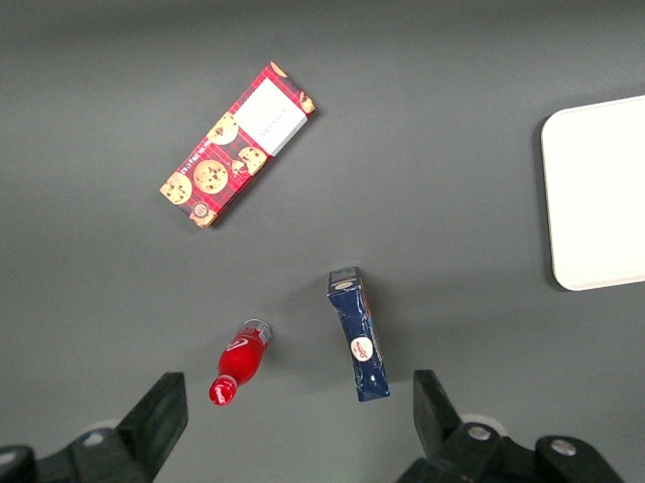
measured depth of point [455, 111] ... 54.6 centimeters
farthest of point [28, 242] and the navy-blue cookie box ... point [28, 242]
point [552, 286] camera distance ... 59.0 centimeters
